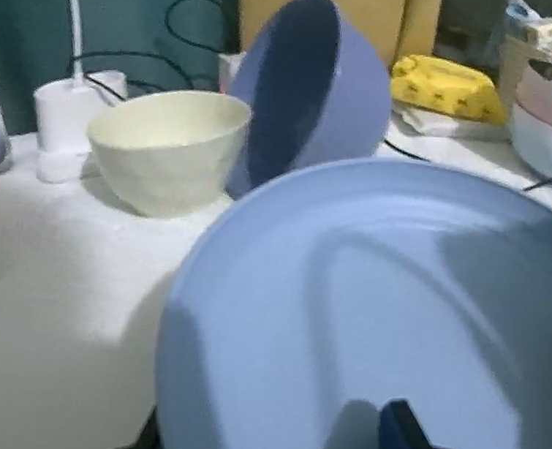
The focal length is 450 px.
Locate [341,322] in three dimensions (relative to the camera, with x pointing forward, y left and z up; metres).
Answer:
(0.148, -0.022, -0.033)

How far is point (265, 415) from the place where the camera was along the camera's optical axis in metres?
0.115

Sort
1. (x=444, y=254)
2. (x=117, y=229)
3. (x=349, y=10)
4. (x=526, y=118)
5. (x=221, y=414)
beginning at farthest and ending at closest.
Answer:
1. (x=349, y=10)
2. (x=526, y=118)
3. (x=117, y=229)
4. (x=444, y=254)
5. (x=221, y=414)

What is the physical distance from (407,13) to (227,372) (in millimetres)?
493

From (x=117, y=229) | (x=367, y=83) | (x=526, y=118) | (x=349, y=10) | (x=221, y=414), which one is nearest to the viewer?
(x=221, y=414)

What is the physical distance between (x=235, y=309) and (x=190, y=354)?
0.026 meters

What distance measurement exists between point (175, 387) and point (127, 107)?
295 mm

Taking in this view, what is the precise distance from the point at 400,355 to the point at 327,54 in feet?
0.860

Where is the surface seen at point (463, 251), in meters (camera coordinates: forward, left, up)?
(0.178, -0.079, -0.010)

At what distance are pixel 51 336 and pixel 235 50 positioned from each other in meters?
0.374

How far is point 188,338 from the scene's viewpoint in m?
0.120

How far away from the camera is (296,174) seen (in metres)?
0.173

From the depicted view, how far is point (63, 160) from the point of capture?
0.384 metres

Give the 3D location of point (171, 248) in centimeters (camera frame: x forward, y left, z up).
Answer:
(29.1, 6.9, -1.5)

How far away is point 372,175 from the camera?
18.7 centimetres

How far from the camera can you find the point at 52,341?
8.63 inches

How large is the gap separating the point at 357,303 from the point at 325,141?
0.451 feet

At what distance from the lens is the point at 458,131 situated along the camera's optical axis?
460 mm

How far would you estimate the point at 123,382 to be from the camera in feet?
0.658

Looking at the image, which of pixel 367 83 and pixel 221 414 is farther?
pixel 367 83

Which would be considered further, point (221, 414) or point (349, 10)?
point (349, 10)

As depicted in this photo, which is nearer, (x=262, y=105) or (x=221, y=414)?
(x=221, y=414)

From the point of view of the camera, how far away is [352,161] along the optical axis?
0.605 feet
